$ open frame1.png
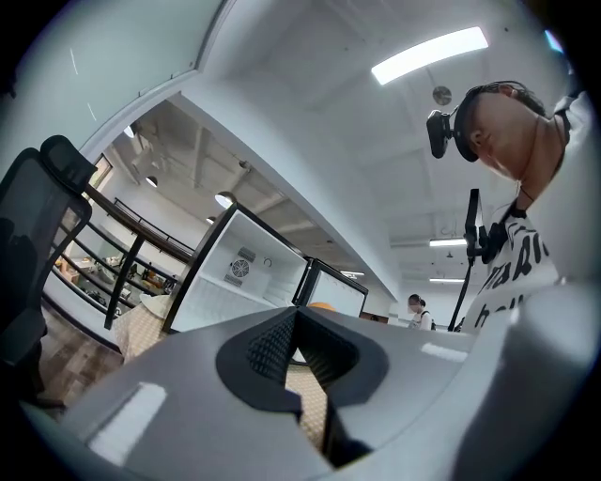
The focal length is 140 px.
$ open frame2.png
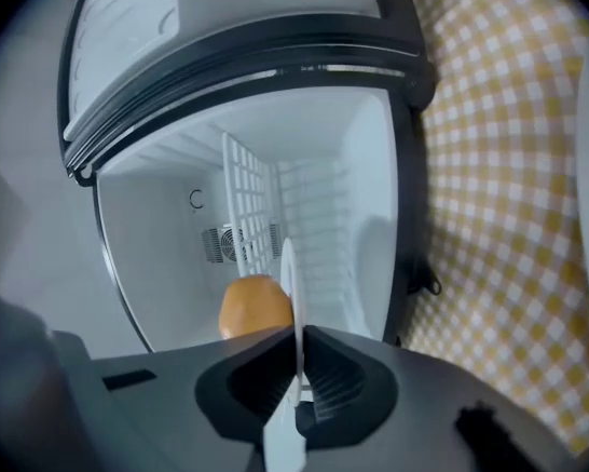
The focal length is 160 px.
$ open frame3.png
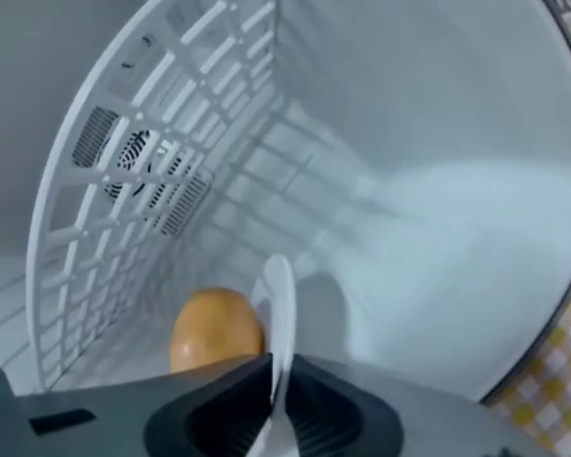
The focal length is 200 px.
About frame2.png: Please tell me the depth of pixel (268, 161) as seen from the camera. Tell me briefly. Maybe 0.31 m.
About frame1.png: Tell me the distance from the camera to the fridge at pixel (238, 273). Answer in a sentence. It's about 0.62 m away.
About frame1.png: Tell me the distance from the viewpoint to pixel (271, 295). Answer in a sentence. I'd estimate 0.65 m.
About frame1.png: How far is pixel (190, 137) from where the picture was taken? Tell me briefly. Somewhere near 2.61 m.
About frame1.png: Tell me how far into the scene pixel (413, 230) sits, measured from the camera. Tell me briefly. Maybe 3.18 m.
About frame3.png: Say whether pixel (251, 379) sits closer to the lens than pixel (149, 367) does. yes
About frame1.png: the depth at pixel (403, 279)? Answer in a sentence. I'd estimate 4.86 m.
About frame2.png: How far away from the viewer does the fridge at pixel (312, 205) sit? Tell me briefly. Looks like 0.35 m.
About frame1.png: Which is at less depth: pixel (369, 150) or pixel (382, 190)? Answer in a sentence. That would be pixel (369, 150).
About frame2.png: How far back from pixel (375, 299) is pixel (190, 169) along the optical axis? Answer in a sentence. Depth difference is 0.09 m.
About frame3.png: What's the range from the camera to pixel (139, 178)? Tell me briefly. Depth: 0.11 m.
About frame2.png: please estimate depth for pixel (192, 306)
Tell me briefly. Roughly 0.34 m.
